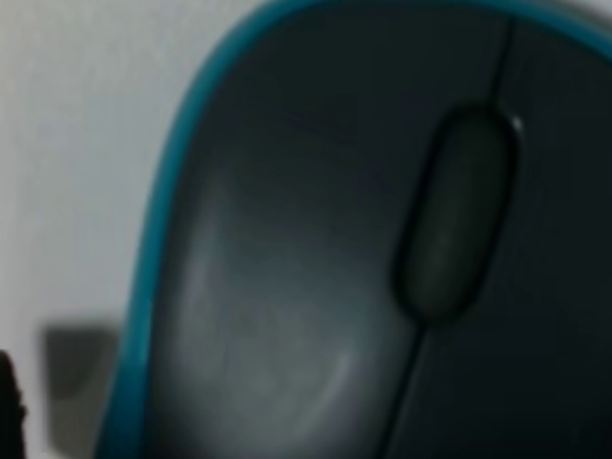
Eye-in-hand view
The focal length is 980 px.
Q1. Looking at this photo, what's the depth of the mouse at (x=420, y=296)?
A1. Approx. 8.8 cm.

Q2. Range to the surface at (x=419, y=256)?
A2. Approx. 8.8 cm.

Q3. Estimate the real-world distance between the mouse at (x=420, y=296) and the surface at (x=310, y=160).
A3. Approx. 1.6 cm.

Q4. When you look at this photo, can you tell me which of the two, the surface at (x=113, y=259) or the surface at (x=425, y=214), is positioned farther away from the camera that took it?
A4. The surface at (x=113, y=259).

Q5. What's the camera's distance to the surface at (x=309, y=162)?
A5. Approx. 8.8 cm.

